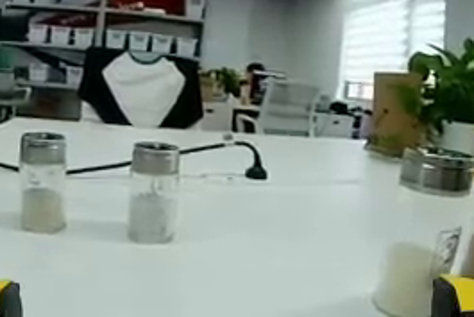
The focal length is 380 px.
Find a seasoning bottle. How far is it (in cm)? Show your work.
Pixel: (152, 214)
Edge pixels: (131, 191), (178, 193)
Apparent span = √((178 − 131)² + (193 − 191)²) = 47 px
Real span ≈ 4.2 cm
Distance = focal length × real span / apparent span = 380 × 4.2 / 47 = 34.0 cm
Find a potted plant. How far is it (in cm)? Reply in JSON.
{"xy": [471, 92], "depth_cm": 80.6}
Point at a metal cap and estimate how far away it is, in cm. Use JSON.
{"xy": [430, 169], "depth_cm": 21.4}
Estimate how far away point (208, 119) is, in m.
2.880
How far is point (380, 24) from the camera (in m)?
3.559
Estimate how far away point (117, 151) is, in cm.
73.1
